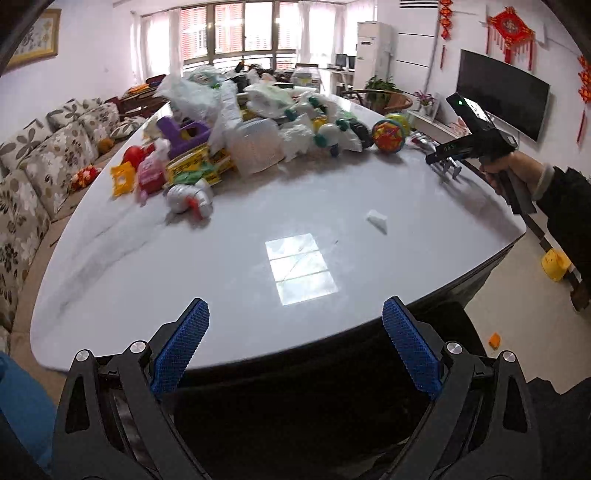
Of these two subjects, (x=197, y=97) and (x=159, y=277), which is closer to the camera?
(x=159, y=277)

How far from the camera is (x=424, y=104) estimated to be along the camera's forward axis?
210.7 centimetres

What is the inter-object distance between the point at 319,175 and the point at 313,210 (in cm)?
6.9

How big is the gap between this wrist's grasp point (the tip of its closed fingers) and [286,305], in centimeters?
1.2

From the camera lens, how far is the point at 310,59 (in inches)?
131.12

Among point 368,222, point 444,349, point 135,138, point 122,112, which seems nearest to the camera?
point 444,349

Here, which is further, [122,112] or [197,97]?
[122,112]

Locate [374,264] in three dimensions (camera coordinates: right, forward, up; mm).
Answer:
(58, 164, -17)

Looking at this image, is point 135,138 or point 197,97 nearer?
point 197,97

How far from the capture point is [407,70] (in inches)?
86.45

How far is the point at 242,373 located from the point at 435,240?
19.2cm

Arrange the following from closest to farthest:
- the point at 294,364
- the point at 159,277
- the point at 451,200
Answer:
the point at 294,364 < the point at 159,277 < the point at 451,200

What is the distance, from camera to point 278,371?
0.125 metres

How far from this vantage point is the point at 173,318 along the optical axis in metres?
0.128

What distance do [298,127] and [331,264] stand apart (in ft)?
0.597

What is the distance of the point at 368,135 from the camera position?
0.300m

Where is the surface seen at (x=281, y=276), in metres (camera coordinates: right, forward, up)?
(-0.011, 0.156, -0.024)

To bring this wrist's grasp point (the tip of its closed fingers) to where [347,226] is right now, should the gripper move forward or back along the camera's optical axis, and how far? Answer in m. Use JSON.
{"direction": "forward", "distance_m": 0.063}

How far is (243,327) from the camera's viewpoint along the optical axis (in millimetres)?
128

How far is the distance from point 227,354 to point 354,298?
8.7 centimetres

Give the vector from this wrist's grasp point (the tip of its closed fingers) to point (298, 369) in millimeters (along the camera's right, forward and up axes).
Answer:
(1, 0, -47)

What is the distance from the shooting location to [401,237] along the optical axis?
18.5cm

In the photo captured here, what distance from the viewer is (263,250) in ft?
0.563

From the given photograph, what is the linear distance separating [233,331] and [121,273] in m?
0.115

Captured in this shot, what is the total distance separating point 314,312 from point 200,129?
0.262 meters

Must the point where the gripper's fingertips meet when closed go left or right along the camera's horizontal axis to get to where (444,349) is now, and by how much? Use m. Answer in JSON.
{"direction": "right", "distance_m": 0.053}

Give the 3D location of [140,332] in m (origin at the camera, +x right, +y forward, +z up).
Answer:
(-0.104, 0.117, -0.061)
